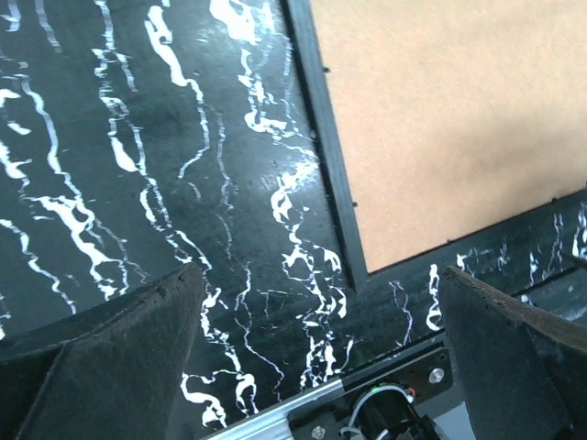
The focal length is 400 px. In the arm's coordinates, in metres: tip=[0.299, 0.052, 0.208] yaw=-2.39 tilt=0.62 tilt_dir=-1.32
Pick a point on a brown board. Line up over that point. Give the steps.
Brown board: at (471, 82)
Going straight down, the gripper lands at: (244, 170)
Offset right in the image ≈ 0.203 m
Offset up in the image ≈ 0.068 m
Image right, in the arm's axes = (cos(yaw), sin(yaw)) = (cos(-2.39), sin(-2.39)) = (-0.731, -0.683)
Image up, in the arm's axes = (-sin(yaw), cos(yaw)) = (0.683, -0.731)
Move = offset right * image right + offset up * image up = 0.203 * (-0.731, -0.683) + 0.068 * (0.683, -0.731) = (-0.102, -0.188) m
Goal = tip + move = (0.299, 0.052) + (-0.102, -0.188) = (0.197, -0.136) m
Distance to move = sqrt((-0.102)^2 + (-0.188)^2) = 0.214 m
Lined up before the move (within 0.02 m)? 0.214 >= 0.02, so no
